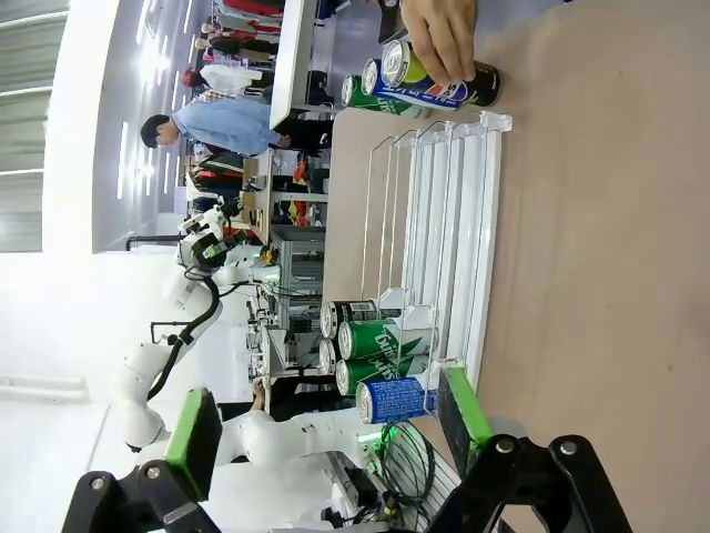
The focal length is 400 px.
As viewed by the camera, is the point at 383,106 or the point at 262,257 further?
the point at 262,257

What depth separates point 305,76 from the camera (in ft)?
5.85

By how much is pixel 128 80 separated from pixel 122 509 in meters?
5.26

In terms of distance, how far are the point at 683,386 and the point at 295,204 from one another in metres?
3.92

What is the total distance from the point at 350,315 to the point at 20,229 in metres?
4.43

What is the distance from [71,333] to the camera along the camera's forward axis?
11.362 feet

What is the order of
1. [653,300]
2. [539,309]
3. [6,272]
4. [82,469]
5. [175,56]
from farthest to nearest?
[175,56] > [6,272] > [82,469] > [539,309] > [653,300]

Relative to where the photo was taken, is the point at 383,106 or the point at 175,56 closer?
the point at 383,106

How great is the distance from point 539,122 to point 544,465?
1.271 feet

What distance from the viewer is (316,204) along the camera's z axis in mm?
3795

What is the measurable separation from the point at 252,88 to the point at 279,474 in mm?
3602

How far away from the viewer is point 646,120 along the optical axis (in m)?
0.26

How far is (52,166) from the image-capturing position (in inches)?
126.36

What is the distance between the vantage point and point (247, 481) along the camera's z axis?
9.594ft

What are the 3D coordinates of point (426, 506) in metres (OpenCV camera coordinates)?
(0.168, 0.558, 0.855)

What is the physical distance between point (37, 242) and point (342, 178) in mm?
4037

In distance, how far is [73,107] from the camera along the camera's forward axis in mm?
3190

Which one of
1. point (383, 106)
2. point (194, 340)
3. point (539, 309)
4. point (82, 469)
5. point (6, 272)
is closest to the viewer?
point (539, 309)

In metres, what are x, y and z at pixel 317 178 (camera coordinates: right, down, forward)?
(-0.321, -0.799, 3.289)

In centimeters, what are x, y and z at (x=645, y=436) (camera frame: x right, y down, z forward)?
(24.2, 13.6, 25.9)

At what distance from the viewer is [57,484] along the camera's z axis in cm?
231.5

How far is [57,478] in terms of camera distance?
238.4 centimetres

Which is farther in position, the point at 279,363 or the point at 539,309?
the point at 279,363
